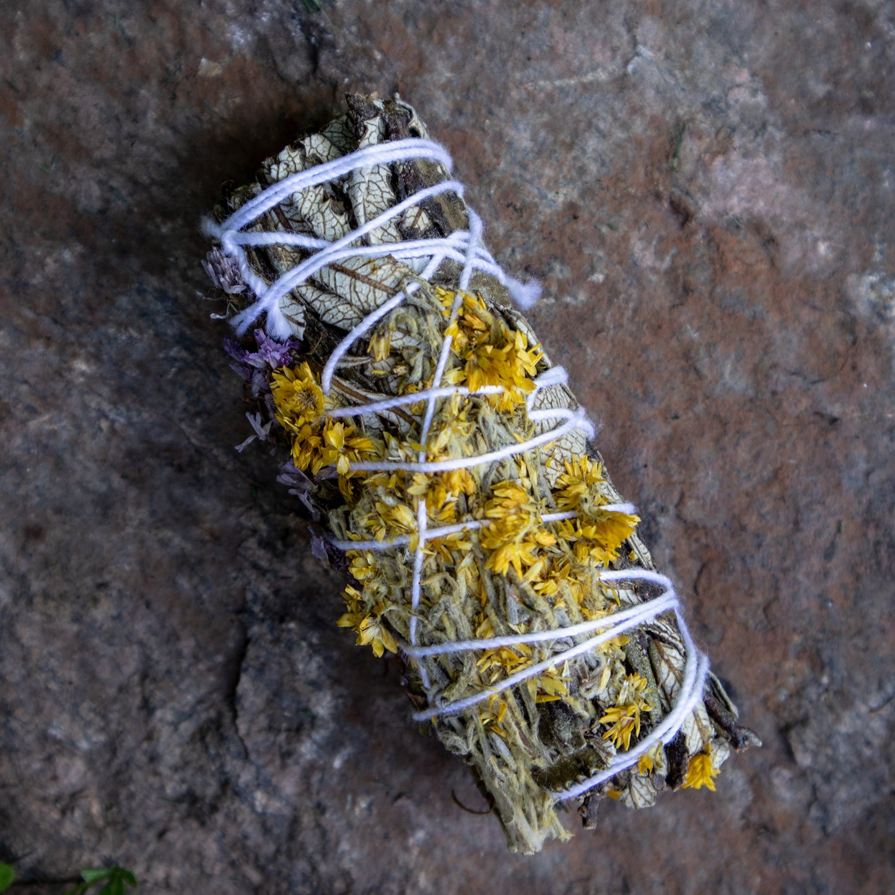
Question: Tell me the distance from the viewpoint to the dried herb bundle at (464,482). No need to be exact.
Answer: 14cm

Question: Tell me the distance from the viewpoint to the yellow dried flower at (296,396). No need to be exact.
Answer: 15cm

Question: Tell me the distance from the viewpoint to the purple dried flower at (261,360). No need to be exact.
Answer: 15cm

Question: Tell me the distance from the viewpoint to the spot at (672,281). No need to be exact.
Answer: 19cm

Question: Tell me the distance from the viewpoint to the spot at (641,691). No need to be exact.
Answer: 16cm

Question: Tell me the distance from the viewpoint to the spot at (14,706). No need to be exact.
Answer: 19cm

